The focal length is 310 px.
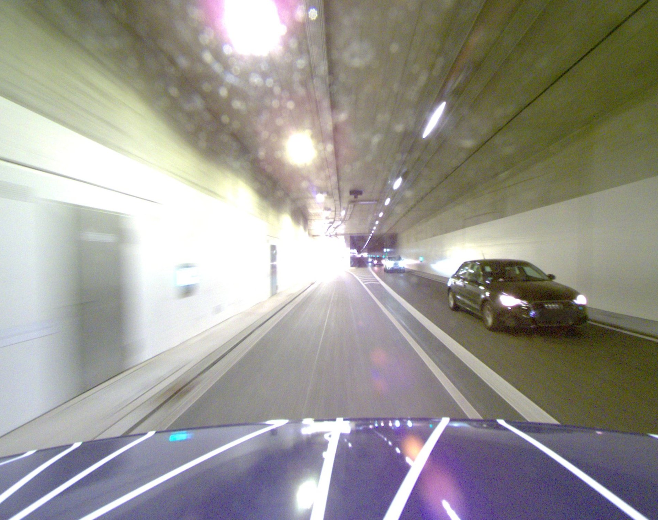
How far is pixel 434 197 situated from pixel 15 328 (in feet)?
56.5

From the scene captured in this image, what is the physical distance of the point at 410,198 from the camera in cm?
1762

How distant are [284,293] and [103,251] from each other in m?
11.3

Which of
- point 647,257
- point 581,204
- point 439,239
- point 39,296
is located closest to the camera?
point 39,296

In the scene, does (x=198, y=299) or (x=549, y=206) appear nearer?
(x=198, y=299)

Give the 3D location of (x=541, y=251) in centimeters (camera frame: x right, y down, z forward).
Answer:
(711, -28, 1014)

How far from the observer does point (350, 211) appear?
22.0 meters

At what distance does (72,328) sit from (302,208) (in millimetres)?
18265

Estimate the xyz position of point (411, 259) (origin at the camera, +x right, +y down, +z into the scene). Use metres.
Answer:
(9.77, -0.07, 36.06)

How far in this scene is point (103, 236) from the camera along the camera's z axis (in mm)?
4091

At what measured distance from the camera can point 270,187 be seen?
13159 millimetres

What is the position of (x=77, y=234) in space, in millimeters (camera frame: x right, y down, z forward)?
(-2880, -292, 3739)

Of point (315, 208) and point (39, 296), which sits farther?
point (315, 208)

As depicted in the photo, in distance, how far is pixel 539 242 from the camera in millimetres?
10282

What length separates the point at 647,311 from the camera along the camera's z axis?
6396mm

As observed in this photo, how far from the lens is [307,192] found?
16122mm

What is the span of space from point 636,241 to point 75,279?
33.2ft

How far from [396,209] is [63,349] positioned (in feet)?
66.6

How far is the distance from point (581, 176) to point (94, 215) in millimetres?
10838

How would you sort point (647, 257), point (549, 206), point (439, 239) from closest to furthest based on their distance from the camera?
point (647, 257), point (549, 206), point (439, 239)

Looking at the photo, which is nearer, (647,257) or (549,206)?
(647,257)

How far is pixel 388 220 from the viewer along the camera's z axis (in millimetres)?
28283

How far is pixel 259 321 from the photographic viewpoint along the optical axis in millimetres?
8720
